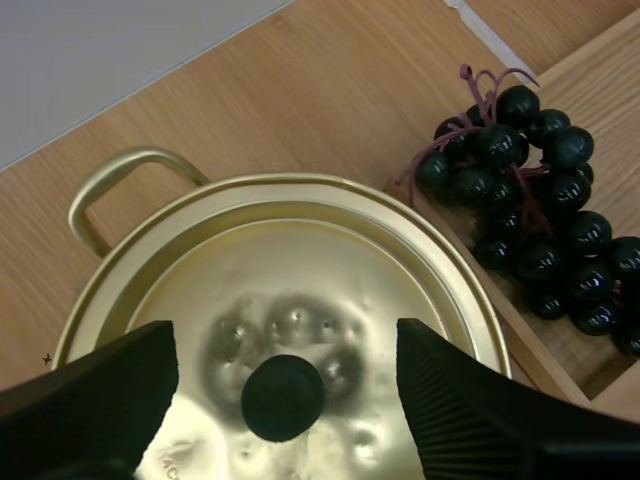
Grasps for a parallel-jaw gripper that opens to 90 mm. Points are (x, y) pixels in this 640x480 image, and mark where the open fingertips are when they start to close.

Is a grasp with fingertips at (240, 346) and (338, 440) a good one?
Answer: Yes

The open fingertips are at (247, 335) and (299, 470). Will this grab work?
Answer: Yes

